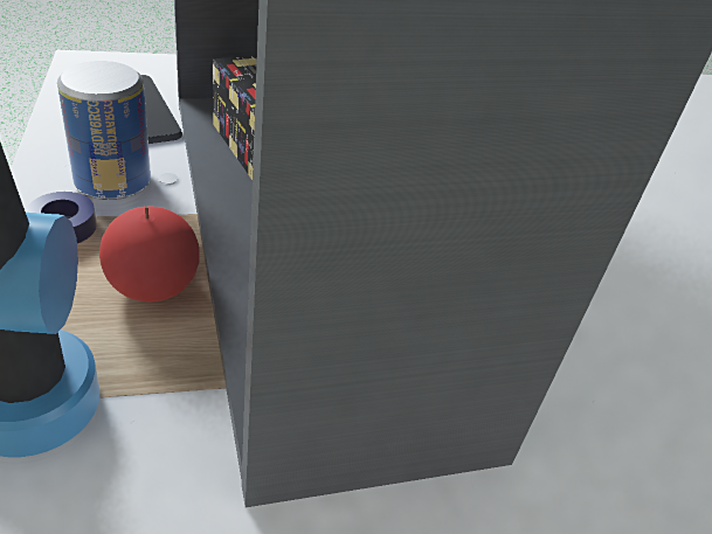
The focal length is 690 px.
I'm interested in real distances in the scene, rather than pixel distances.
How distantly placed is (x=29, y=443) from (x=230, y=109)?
1.261 ft

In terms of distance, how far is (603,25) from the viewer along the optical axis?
10.46 inches

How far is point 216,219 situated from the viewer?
0.618 metres

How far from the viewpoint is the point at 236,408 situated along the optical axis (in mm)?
461

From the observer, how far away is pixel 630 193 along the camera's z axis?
330mm

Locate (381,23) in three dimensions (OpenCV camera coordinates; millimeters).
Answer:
(9, -85, 240)

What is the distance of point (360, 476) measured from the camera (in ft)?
1.425

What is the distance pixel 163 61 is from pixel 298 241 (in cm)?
68.4

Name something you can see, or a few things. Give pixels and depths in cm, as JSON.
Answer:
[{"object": "can", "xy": [105, 129], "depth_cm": 59.4}]

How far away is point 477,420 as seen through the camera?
426 millimetres

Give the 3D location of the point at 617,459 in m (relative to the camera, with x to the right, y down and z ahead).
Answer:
(0.184, 0.136, 0.492)

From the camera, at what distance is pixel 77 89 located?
57.7cm

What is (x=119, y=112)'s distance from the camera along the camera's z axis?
59.1 cm

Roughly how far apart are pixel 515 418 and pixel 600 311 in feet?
0.713

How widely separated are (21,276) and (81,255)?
0.238 metres
